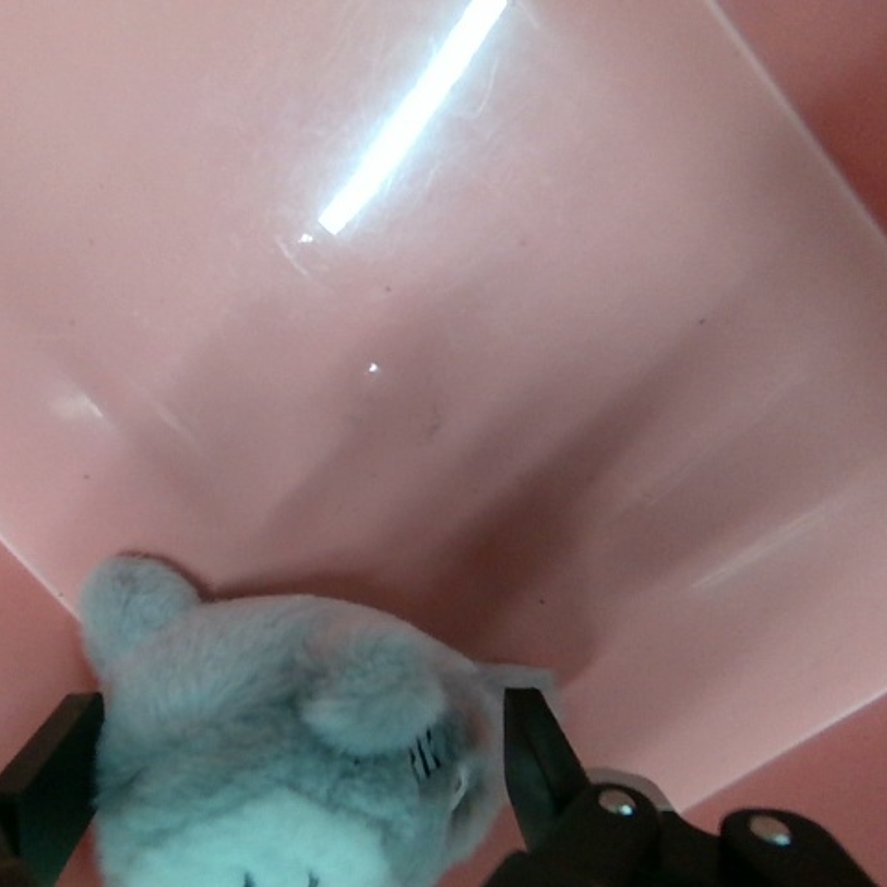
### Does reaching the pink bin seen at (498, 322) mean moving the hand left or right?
In the photo, the pink bin seen at (498, 322) is found to the right of the gripper.

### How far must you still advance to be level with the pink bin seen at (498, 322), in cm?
The along-axis distance from the fingertips to the pink bin seen at (498, 322) works out to 1.7 cm.

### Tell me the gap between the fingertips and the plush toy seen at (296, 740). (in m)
The gap between the jaw tips and the plush toy seen at (296, 740) is about 0.038 m.

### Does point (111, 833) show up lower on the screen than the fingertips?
Yes.

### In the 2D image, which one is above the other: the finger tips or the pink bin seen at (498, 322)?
The pink bin seen at (498, 322) appears above the finger tips in the 2D image.

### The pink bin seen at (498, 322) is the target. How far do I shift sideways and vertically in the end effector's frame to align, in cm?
The in-plane displacement from the gripper axis to the pink bin seen at (498, 322) amounts to 4.6 cm to the right and 8.8 cm up.

